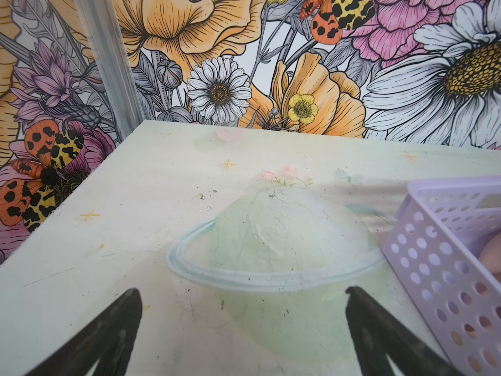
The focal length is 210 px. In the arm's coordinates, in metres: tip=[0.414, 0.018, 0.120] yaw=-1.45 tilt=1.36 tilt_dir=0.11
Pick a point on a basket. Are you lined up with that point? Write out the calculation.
Basket: pixel (451, 214)
Spot straight below the gripper: (239, 370)
Offset right in the image ~ 0.228 m
Offset up in the image ~ 0.110 m
Image right, in the arm's axes = (cos(yaw), sin(yaw)) = (cos(-1.45), sin(-1.45)) = (0.121, -0.993)
Image up, in the arm's axes = (-sin(yaw), cos(yaw)) = (0.993, 0.121)
Move = offset right * image right + offset up * image up = 0.228 * (0.121, -0.993) + 0.110 * (0.993, 0.121) = (0.137, -0.213) m
New position = tip + move = (0.414, 0.018) + (0.137, -0.213) = (0.551, -0.195) m
Distance to move = sqrt(0.137**2 + (-0.213)**2) = 0.253 m
Lined up (within 0.02 m)? 0.253 >= 0.02, so no
